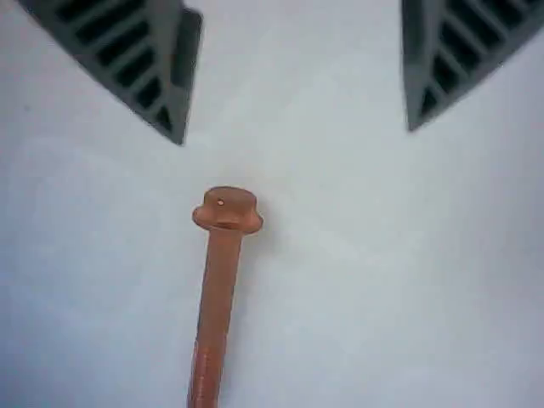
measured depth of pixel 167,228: 23.0 centimeters
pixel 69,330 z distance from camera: 21.7 centimeters
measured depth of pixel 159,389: 21.1 centimeters
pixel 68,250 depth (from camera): 22.6 centimeters
